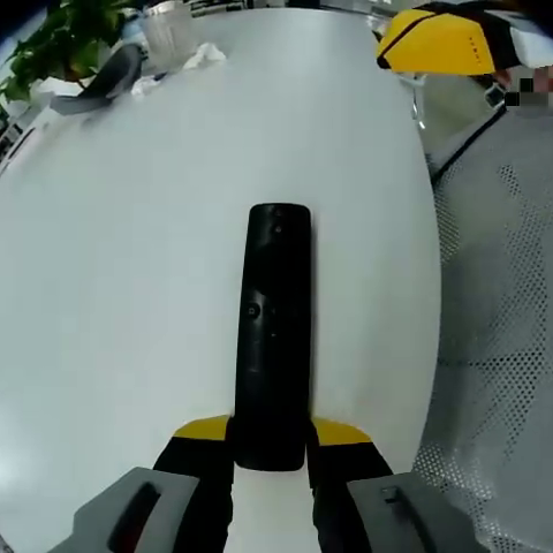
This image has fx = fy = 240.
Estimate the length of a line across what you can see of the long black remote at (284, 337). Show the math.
Real size: about 3.5 cm
Endpoints: (239, 336), (310, 338)
Size in the image = sqrt((310 - 239)^2 + (338 - 336)^2) = 71 px
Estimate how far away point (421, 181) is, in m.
0.159
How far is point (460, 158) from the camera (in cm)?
14.2
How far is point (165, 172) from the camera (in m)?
0.169
